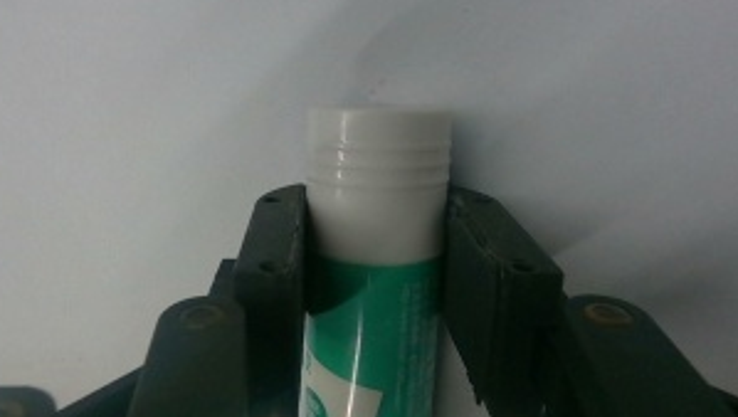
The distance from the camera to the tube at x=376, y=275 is 8.9 cm.
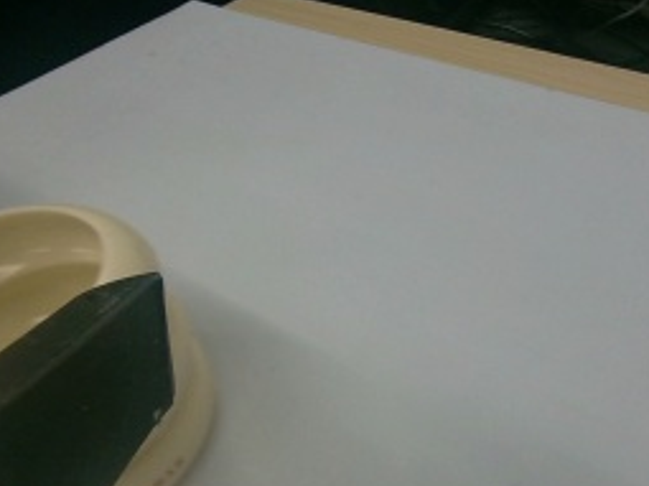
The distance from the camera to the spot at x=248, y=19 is 56.5 cm.
